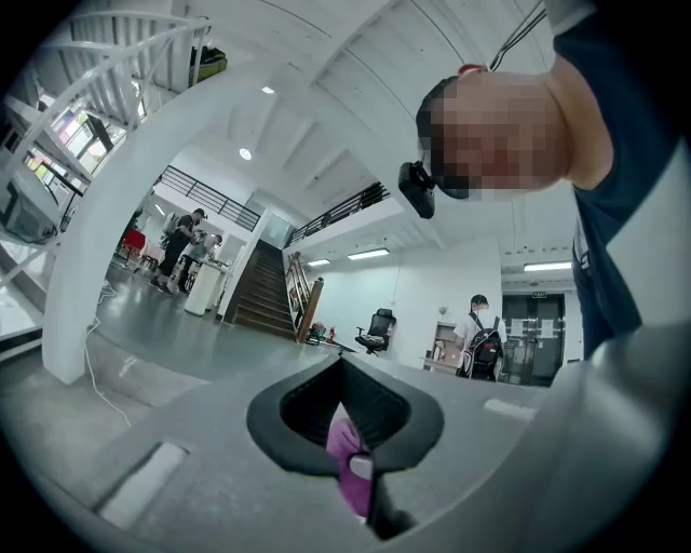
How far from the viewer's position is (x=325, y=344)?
3.735m

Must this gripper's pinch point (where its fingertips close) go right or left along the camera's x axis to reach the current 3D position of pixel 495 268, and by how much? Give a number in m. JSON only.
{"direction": "right", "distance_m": 2.473}

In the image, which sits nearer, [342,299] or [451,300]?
[451,300]

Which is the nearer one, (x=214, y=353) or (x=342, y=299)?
(x=214, y=353)

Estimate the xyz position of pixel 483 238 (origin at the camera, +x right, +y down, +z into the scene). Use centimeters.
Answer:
(253.6, -69.2, 240.4)

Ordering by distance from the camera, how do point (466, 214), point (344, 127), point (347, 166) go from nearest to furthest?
point (344, 127) → point (466, 214) → point (347, 166)

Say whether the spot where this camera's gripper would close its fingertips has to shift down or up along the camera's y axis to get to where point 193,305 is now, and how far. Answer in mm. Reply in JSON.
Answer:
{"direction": "down", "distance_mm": 349}

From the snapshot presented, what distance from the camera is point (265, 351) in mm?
1723

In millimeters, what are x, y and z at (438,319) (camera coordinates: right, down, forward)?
(1615, 742, 2505)

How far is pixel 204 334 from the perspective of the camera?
4.475 ft

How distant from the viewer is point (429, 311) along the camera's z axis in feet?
8.831

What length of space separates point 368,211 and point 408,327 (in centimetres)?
234.9

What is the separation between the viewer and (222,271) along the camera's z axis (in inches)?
82.75

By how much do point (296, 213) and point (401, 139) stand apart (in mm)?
6567

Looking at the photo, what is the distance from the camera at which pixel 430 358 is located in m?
2.289

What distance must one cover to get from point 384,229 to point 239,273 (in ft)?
9.222

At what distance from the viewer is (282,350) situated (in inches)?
80.69

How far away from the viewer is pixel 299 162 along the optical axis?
548.2 cm

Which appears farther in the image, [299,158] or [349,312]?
[299,158]

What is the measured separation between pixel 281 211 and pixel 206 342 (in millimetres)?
6986

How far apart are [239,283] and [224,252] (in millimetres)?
4287

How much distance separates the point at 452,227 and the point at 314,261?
414.9 centimetres

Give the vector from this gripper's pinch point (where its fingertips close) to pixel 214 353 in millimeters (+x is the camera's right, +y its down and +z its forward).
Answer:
(-1106, 605, 968)

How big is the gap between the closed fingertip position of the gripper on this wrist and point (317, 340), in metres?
3.792

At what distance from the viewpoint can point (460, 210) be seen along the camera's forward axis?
6.906ft

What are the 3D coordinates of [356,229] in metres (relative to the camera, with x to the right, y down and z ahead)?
(0.249, -0.934, 3.182)

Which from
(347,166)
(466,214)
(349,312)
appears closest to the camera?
(466,214)
